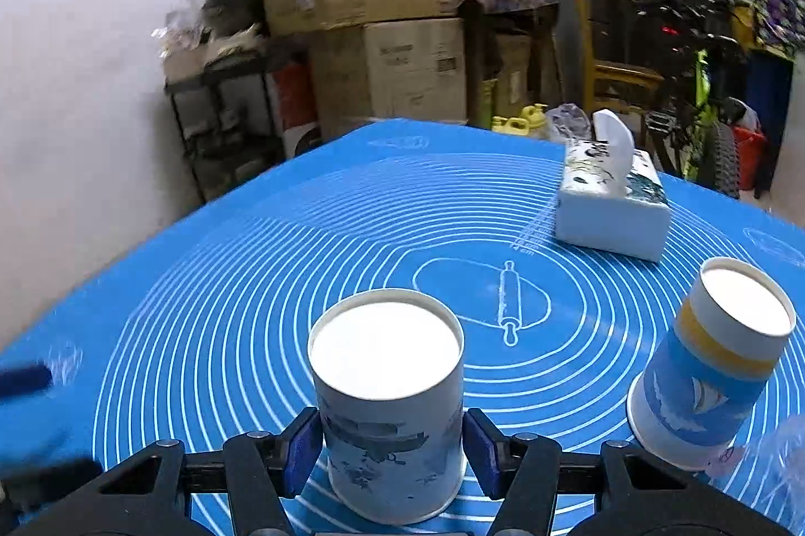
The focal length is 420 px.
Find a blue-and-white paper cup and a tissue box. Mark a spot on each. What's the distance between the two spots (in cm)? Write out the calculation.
Blue-and-white paper cup: pixel (384, 350), depth ≈ 12.6 cm
Tissue box: pixel (595, 217), depth ≈ 28.0 cm
Gap in the image plane ≈ 17.5 cm
Depth gap = 28.0 - 12.6 = 15.4 cm
Straight-line distance = sqrt(gap in the image plane^2 + depth gap^2) = sqrt(17.5^2 + 15.4^2) = 23.3 cm
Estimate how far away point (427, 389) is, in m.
0.116
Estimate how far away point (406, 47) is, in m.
0.882
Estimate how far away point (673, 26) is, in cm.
82.4
